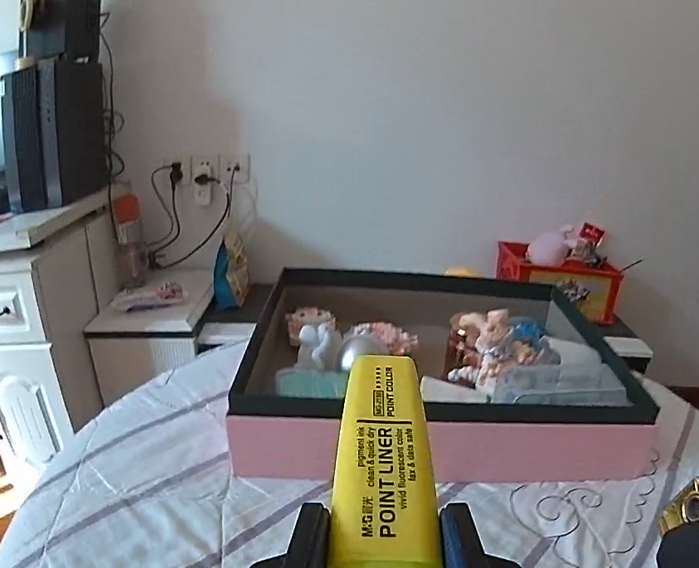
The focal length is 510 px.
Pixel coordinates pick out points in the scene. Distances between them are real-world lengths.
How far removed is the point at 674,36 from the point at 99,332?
1.90 meters

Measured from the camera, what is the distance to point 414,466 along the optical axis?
0.12 metres

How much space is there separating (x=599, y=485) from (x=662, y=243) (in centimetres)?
151.7

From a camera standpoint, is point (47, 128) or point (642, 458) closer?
point (642, 458)

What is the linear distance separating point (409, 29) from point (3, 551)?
1.44m

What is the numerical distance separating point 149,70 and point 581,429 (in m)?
1.46

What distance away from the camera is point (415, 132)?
140.5cm

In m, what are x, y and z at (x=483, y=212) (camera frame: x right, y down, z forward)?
(0.393, -0.221, 1.481)

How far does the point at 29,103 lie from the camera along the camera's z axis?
3.302 feet

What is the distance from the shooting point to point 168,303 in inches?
49.21

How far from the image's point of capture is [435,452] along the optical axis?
0.30 m

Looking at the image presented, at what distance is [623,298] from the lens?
157.0 centimetres

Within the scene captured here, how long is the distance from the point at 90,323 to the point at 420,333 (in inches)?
39.80

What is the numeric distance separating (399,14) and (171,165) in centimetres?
77.0

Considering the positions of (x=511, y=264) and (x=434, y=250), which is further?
(x=434, y=250)

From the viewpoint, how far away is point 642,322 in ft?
5.23

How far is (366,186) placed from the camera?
4.773 ft

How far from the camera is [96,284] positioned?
1.23 meters

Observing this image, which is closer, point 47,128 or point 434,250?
point 47,128

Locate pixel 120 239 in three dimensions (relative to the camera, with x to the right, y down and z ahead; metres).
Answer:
(-0.638, -0.148, 1.336)

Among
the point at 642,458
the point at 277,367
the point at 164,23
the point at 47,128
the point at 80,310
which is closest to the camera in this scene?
the point at 642,458

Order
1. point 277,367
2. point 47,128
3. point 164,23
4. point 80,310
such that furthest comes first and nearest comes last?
point 164,23
point 80,310
point 47,128
point 277,367

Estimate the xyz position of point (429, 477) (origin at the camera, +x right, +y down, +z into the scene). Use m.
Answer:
(0.020, 0.047, 0.119)
